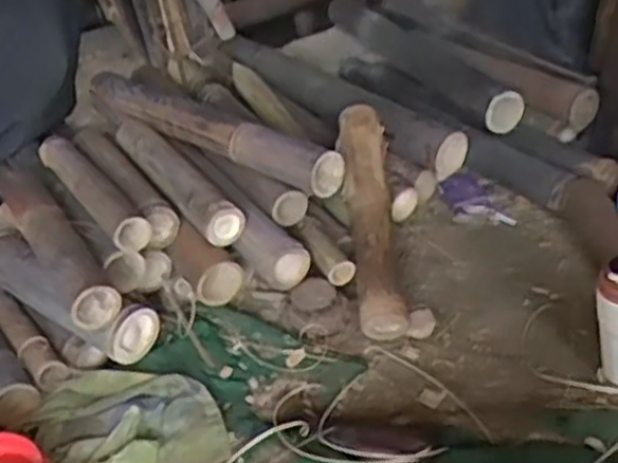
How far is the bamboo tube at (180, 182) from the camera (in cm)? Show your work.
Edge pixels: (121, 121), (238, 238)
True size ≈ 24.2 cm
Size in the image = √((238 − 121)² + (238 − 121)²) = 165 px
Focal length ≈ 800 px
Distance from the camera = focal length × true size / size in the image = 800 × 24.2 / 165 = 117.3 cm
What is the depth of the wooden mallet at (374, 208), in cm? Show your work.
Edge pixels: (353, 103), (387, 340)
True size ≈ 33.5 cm
Size in the image = √((387 − 353)² + (340 − 103)²) = 239 px
Distance from the camera = focal length × true size / size in the image = 800 × 33.5 / 239 = 112.1 cm
